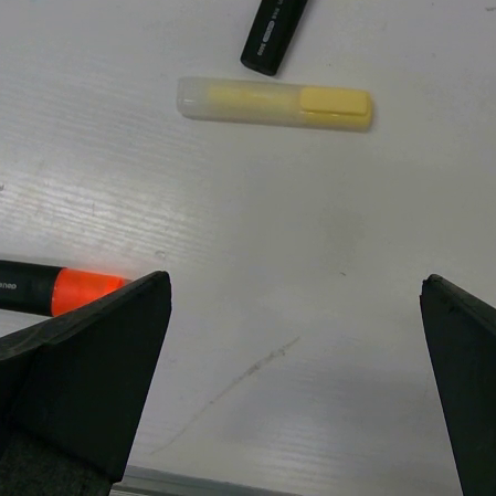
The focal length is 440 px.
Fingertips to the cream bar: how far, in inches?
5.8
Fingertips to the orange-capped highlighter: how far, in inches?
6.5
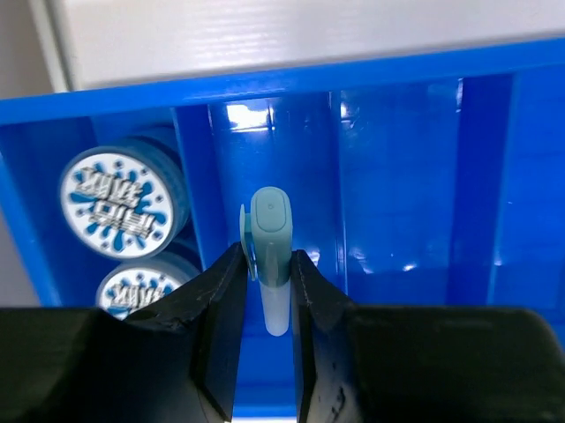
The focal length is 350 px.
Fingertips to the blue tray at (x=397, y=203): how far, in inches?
5.1
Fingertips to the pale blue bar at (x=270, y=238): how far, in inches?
0.9
